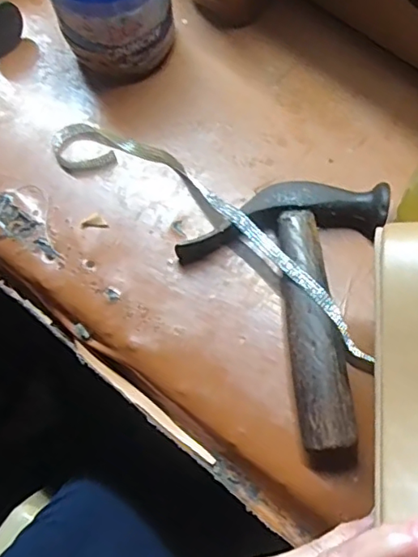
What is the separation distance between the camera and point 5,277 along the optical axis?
1.236 ft

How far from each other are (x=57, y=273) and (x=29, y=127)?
0.357 ft

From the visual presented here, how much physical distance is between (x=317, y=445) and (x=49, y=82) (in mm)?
306

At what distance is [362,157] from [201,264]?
0.441ft

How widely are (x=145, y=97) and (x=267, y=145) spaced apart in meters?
0.095

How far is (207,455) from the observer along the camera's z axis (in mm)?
327

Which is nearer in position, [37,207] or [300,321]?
[300,321]

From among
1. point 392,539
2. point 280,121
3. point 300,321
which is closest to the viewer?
point 392,539

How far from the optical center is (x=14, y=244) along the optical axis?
0.360 m

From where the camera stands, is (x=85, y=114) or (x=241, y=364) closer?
(x=241, y=364)

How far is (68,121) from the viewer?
388 mm

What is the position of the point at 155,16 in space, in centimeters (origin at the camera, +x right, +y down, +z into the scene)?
(-3.3, -16.9, 36.6)

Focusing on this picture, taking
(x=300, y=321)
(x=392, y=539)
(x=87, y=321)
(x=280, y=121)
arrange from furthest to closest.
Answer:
(x=280, y=121) > (x=87, y=321) > (x=300, y=321) > (x=392, y=539)

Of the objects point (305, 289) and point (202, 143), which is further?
point (202, 143)

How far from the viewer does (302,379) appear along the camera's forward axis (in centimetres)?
30.0

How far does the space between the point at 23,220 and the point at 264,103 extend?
0.590ft

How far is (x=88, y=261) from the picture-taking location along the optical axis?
353 mm

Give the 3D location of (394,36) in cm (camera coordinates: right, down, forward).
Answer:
(13.1, -17.1, 38.3)

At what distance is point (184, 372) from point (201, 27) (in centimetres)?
25.8

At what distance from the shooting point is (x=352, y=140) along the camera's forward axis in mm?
377

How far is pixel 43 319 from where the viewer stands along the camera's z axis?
0.367m

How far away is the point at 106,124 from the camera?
39.1cm

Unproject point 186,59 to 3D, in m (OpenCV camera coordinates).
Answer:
(-0.015, -0.159, 0.409)
